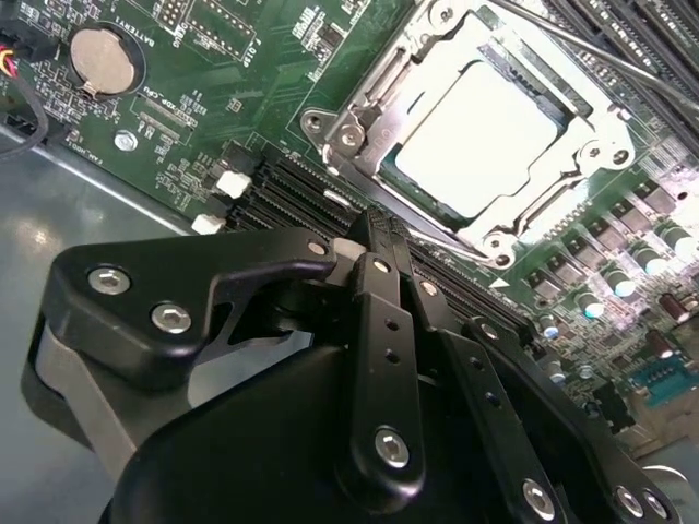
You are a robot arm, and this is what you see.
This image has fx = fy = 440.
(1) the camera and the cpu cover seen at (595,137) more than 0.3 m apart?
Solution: nope
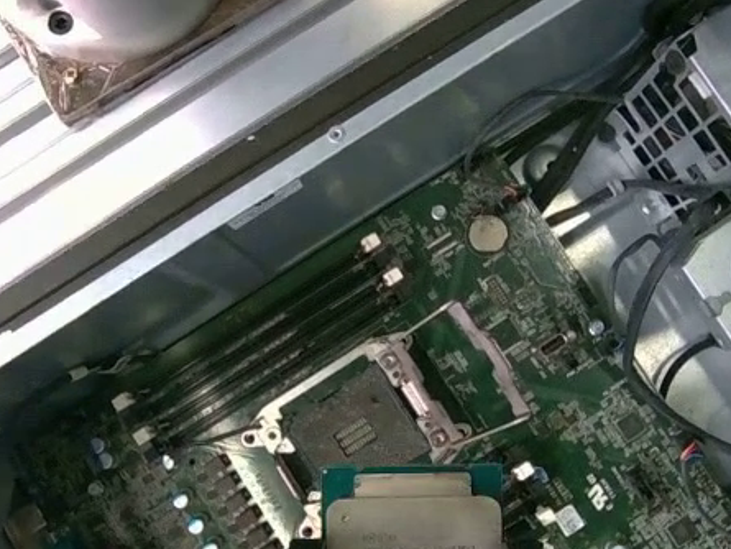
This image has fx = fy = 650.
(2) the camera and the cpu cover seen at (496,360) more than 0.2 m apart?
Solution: yep
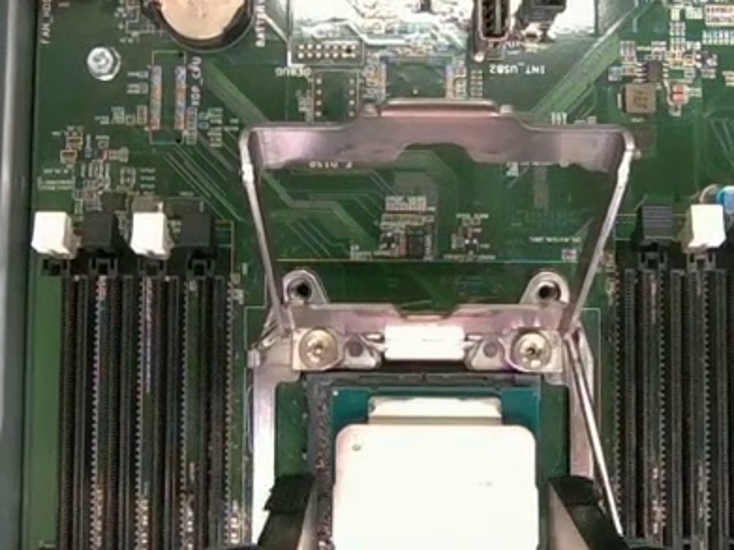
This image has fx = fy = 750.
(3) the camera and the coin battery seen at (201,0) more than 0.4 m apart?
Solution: nope
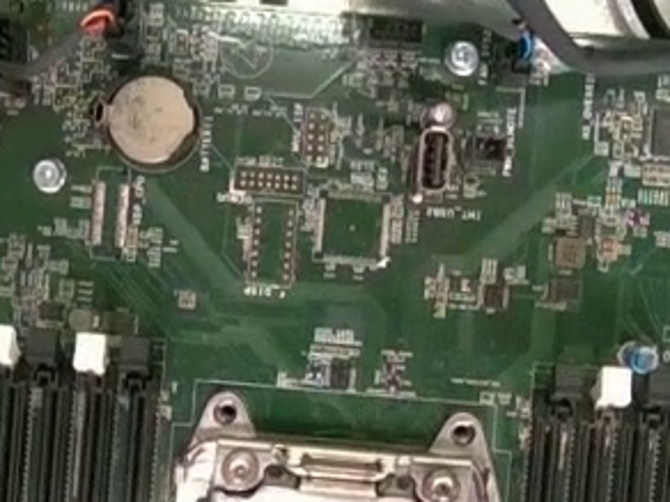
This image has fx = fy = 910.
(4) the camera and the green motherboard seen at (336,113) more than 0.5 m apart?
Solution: nope
